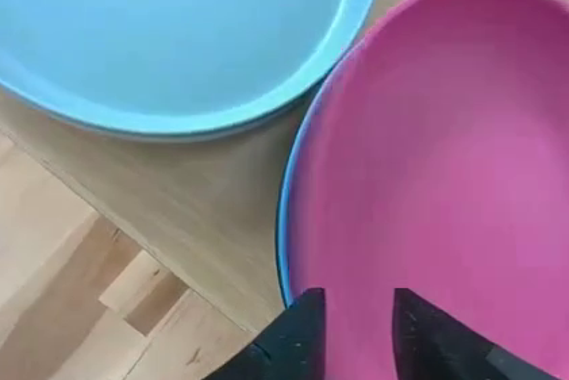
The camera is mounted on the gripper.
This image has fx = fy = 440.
(1) Operator question: is the blue plate @ <285, 242> on the right of the gripper?
Solution: no
(2) Approach-axis distance from fingertips to the blue plate @ <285, 242>, please. (Unit: mm)
Solution: 42
